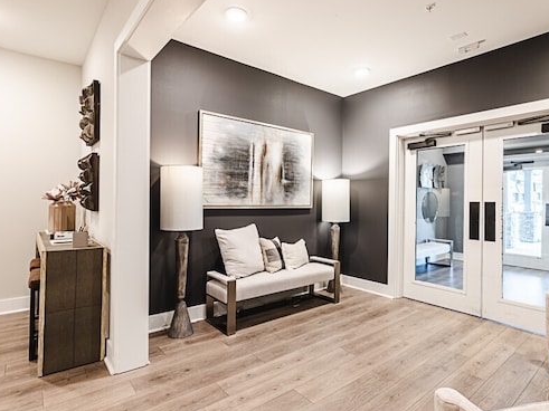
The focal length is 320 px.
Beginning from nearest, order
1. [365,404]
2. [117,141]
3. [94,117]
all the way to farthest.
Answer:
[365,404] → [117,141] → [94,117]

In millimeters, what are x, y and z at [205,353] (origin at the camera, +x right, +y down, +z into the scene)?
(-565, 1223, 2695)

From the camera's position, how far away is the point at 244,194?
3789mm

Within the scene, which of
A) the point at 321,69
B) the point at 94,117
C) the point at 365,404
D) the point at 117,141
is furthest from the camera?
the point at 321,69

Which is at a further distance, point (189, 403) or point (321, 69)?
point (321, 69)

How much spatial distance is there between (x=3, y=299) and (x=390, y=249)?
4.52 metres

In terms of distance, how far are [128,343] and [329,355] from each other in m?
1.56

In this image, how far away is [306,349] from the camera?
2774 millimetres

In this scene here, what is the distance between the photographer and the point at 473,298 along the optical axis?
11.6 feet

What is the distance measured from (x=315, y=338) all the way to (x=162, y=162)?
2.27m

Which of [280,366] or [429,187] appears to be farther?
[429,187]

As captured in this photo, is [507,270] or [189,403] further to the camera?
[507,270]

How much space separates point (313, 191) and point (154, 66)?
97.3 inches

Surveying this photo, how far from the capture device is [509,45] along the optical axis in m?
3.16

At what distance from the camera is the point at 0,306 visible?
3.62m

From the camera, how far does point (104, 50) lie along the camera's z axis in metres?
2.86

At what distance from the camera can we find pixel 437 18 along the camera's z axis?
2763 mm

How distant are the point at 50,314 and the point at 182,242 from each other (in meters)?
1.10

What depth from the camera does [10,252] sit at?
3.69 metres

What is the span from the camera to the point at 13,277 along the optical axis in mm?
3709

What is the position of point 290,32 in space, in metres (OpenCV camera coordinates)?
(0.16, -1.67, 3.11)

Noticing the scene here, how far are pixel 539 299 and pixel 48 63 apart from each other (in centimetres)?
588

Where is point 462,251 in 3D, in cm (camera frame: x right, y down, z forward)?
(221, 55, 368)
